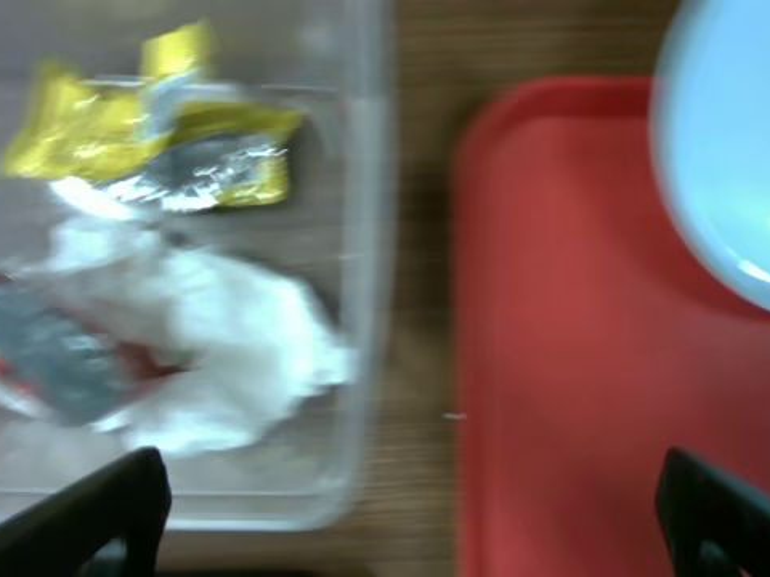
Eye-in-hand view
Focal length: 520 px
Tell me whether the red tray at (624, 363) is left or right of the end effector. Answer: right
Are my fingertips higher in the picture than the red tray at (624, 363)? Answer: no
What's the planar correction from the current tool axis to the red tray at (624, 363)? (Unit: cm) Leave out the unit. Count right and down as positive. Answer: 10.1, 6.9
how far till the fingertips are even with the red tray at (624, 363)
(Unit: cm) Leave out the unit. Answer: 13.8
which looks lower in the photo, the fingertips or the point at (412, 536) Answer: the point at (412, 536)
